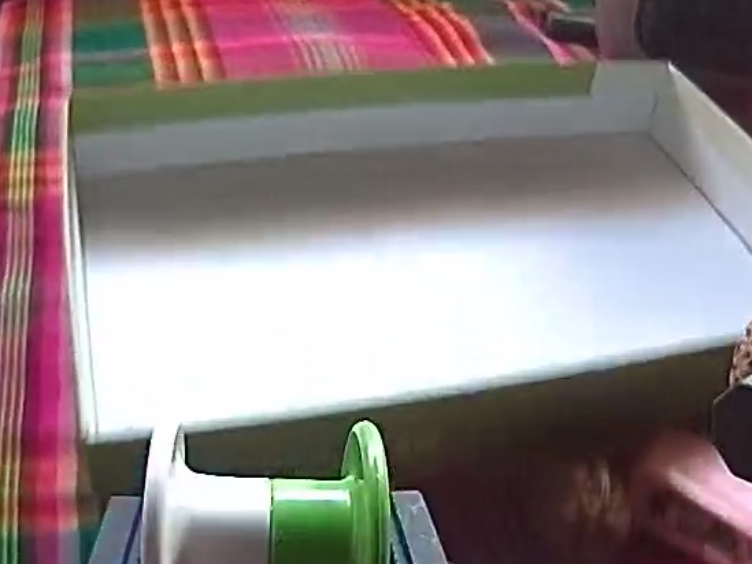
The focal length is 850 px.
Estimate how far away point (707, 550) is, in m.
0.182
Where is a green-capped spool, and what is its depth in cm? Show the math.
Pixel: (329, 523)
Edges: (270, 537), (390, 540)
Span in the image = √((390 - 270)² + (540 - 537)²) = 120 px
Physical span ≈ 1.5 cm
Depth = focal length · physical span / span in the image = 850 · 1.5 / 120 = 10.6 cm
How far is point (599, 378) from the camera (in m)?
0.190
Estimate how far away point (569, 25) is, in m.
0.401
